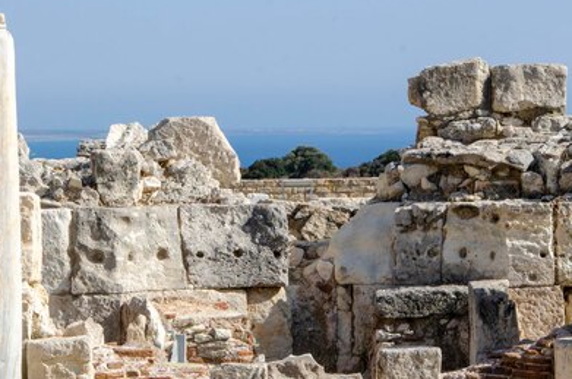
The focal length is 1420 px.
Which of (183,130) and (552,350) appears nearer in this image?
(552,350)

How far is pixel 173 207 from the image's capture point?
1284 centimetres

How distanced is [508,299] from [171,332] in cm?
280

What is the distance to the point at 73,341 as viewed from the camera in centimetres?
916

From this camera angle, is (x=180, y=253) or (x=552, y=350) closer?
(x=552, y=350)

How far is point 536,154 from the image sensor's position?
1285 centimetres

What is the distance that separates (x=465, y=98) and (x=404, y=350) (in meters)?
6.18

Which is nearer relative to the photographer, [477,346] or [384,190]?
[477,346]

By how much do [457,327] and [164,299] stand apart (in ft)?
8.63

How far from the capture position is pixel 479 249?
12438mm

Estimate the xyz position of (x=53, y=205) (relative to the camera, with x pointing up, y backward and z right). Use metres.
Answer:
(-0.14, -12.66, -2.06)

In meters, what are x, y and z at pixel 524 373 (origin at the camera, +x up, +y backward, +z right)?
(-1.26, -9.63, 1.63)

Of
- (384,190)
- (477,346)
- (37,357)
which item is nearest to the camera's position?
(37,357)

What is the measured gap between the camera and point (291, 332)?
13377mm

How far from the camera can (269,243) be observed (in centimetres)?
1291

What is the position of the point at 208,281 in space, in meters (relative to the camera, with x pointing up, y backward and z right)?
(-0.83, -12.80, -0.70)

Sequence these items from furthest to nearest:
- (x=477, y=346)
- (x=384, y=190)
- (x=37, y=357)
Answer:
(x=384, y=190), (x=477, y=346), (x=37, y=357)

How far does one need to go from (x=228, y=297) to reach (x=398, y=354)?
3908 millimetres

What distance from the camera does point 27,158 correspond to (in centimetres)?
1366

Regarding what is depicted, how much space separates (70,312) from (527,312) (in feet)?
13.1

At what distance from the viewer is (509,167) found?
41.9ft

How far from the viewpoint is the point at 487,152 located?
12818 millimetres

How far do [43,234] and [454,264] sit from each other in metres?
3.61
